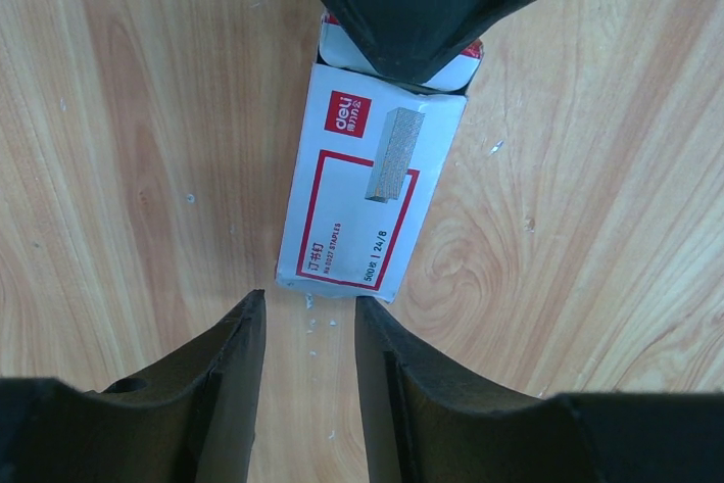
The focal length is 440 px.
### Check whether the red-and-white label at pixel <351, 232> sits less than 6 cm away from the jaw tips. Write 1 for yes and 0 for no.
1

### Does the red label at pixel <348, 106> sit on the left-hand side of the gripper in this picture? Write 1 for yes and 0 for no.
0

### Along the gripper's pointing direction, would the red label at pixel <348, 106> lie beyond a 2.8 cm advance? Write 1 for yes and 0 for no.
0

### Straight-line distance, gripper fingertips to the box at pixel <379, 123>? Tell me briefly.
The box at pixel <379, 123> lies roughly 6.5 cm from the fingertips.

